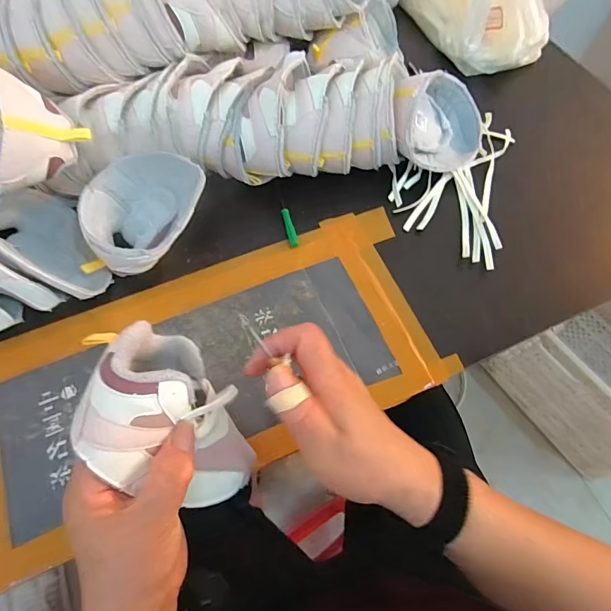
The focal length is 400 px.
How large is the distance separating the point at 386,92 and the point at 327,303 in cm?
22.4

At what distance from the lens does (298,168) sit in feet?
1.447

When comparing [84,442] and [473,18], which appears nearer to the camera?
[84,442]

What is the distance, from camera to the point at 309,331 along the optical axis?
266mm

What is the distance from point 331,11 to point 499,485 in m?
1.098

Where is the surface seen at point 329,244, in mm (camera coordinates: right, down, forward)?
(26, -67, 443)

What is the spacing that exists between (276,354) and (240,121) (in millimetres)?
267

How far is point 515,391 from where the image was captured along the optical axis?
1.098 metres

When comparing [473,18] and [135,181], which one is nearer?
[135,181]

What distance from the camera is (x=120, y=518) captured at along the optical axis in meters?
0.226

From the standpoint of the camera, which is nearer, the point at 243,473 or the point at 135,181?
the point at 243,473

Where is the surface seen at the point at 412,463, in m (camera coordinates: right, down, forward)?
(0.070, 0.104, 0.265)

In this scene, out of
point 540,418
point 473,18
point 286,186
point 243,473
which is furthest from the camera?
point 540,418

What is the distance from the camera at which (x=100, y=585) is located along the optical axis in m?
0.229

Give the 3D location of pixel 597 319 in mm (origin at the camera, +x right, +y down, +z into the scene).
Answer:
(892, 44, 1232)

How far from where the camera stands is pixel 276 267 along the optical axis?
0.433m

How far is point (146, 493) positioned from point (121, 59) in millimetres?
393

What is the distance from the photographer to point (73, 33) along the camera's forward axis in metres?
0.367

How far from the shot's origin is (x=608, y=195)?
511 mm

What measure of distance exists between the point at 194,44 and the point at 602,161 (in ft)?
1.697

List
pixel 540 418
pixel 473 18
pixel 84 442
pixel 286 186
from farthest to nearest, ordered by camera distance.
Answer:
pixel 540 418, pixel 473 18, pixel 286 186, pixel 84 442

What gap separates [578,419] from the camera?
3.216 feet

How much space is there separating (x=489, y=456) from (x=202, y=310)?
38.05 inches
